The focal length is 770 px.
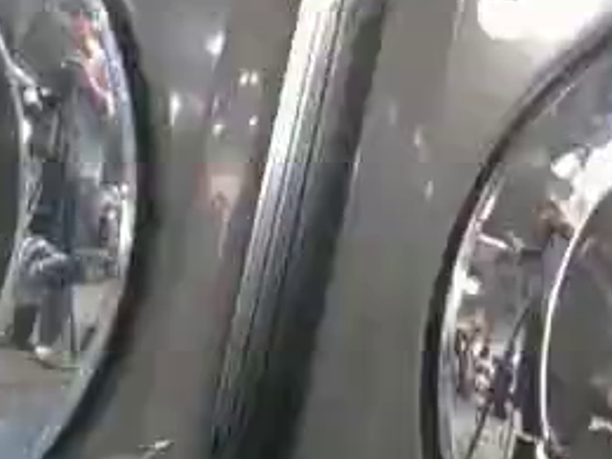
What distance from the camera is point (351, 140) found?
21.68 inches

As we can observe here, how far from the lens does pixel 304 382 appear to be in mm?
554

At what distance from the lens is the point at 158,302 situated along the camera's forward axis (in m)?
0.532

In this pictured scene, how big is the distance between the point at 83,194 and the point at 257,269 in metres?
0.127

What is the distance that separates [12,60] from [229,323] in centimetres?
22.4

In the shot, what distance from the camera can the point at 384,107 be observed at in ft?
1.806

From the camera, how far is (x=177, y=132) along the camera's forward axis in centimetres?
53.7

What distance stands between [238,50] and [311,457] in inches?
11.60

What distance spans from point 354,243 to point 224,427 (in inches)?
6.22

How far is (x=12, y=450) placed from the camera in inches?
19.22

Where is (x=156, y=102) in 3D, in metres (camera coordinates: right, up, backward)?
(-0.103, 0.087, -0.535)

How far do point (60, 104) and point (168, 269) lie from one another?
0.129 meters

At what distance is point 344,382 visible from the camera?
548 mm

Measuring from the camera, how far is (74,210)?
1.661 feet

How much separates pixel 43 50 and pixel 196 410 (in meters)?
0.261

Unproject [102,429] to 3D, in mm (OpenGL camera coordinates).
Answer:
(-141, -138, -525)

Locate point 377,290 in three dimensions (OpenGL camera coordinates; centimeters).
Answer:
(5.1, -4.4, -55.1)

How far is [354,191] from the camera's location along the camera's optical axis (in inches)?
21.65
